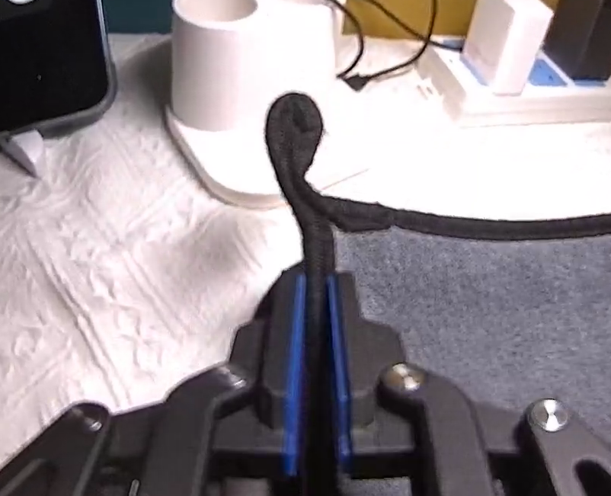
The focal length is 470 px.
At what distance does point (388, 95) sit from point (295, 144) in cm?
16.2

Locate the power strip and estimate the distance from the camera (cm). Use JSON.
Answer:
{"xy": [545, 101], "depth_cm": 26.7}

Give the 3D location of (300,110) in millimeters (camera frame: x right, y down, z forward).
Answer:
(-2, -45, 147)

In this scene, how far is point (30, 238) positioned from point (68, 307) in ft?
0.142

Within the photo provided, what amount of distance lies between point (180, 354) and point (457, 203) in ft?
0.495

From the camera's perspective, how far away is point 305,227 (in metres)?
0.136

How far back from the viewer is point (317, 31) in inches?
8.33

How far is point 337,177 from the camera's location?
229mm

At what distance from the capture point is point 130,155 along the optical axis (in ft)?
0.743

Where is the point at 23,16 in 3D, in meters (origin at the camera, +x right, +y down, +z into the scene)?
(-0.148, -0.113, 0.187)

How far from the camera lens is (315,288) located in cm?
12.4

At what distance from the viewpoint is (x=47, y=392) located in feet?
0.488

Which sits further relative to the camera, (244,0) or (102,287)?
(244,0)

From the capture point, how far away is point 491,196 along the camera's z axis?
23.4 centimetres

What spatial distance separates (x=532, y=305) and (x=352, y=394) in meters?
0.105

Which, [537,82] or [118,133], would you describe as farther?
[537,82]

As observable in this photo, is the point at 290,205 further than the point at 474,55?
No

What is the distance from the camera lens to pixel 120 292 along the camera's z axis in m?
0.179
